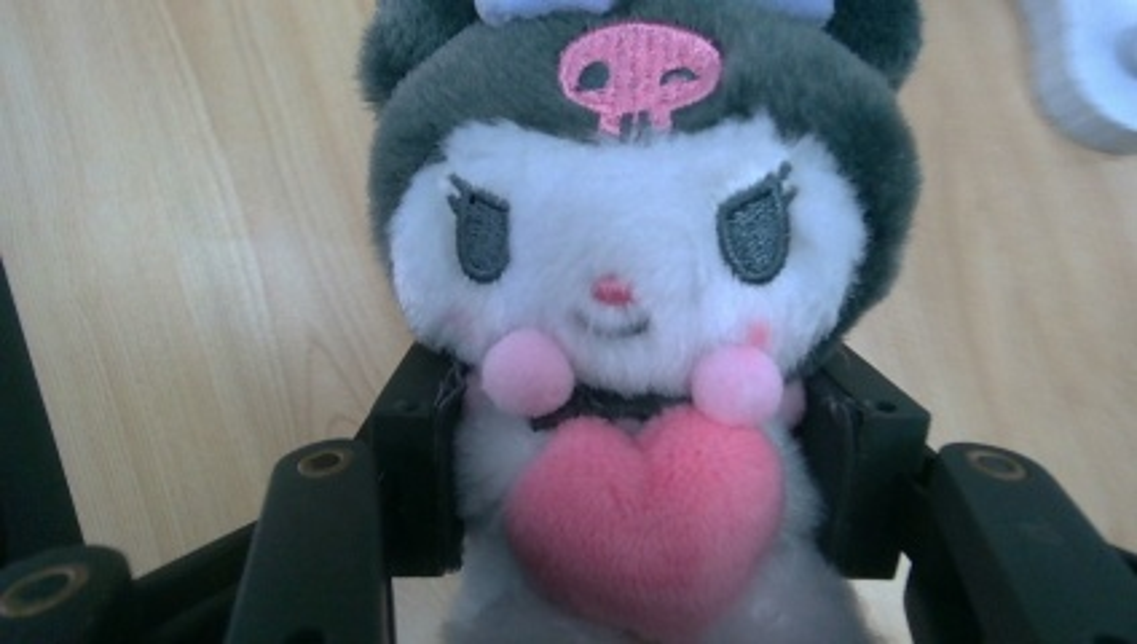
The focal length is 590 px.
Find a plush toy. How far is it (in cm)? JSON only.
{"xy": [644, 175], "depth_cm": 7.2}
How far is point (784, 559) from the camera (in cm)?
7.4
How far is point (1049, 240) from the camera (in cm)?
20.3
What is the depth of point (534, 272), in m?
0.075
